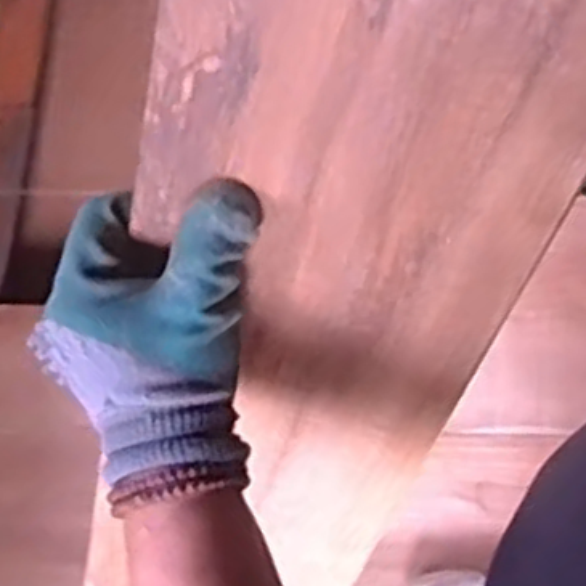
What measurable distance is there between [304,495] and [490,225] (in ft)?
0.87

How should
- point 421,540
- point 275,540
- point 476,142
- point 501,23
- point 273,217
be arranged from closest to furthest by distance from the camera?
1. point 501,23
2. point 476,142
3. point 273,217
4. point 275,540
5. point 421,540

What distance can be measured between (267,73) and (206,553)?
20.0 cm

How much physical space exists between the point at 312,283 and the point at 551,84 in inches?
6.20

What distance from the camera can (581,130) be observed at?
351 millimetres

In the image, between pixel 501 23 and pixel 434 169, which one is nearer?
pixel 501 23

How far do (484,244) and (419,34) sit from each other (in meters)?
0.11

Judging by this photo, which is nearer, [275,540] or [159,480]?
[159,480]

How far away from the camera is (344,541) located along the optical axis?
25.02 inches

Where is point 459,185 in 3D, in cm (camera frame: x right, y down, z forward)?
(6.7, -4.3, 38.5)

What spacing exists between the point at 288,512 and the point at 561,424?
0.81 m

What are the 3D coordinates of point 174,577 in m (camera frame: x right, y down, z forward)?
(-0.045, 0.113, 0.430)

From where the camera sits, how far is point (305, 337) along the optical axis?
0.48 m

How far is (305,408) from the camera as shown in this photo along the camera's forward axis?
20.98 inches

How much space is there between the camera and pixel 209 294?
0.43 m

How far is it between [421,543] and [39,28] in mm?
963

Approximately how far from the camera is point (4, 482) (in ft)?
4.74

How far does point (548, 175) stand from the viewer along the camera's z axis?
371mm

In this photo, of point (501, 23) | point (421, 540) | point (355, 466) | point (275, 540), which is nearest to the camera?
point (501, 23)

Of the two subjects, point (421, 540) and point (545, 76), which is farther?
point (421, 540)

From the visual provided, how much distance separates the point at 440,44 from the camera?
333mm

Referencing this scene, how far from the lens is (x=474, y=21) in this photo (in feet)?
1.06

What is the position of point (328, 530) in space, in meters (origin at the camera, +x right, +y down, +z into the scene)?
(0.024, 0.143, 0.628)
